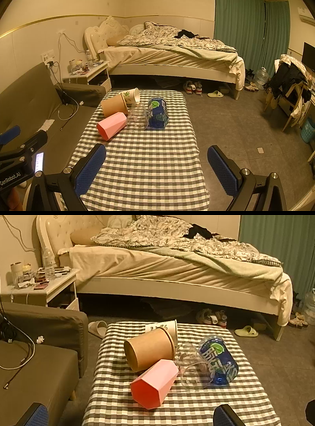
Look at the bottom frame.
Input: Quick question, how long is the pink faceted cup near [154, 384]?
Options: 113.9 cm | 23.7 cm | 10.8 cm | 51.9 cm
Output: 10.8 cm
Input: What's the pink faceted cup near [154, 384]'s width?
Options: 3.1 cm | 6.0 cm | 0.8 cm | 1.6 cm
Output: 6.0 cm
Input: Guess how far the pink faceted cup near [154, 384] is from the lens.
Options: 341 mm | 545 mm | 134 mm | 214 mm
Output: 341 mm
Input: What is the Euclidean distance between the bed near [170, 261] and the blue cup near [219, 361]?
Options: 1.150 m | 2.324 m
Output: 1.150 m
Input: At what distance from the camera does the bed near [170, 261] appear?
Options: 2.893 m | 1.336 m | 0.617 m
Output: 1.336 m
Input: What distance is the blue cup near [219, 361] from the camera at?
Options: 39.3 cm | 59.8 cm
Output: 39.3 cm
